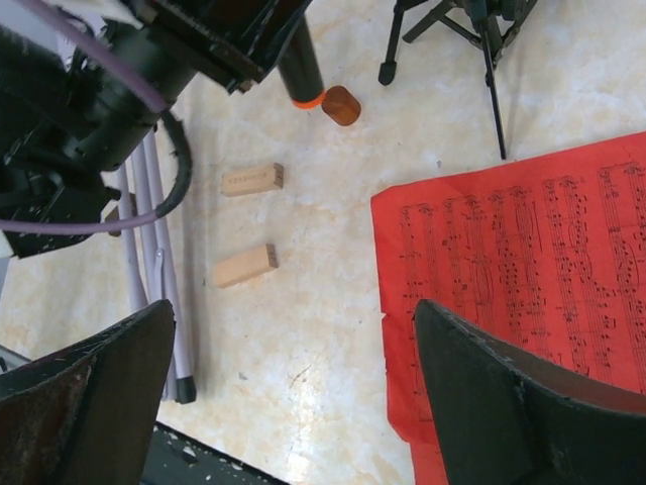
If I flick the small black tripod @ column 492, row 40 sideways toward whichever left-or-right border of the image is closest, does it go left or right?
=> Right.
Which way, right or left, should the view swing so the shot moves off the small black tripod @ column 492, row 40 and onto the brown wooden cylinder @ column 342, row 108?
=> Left.
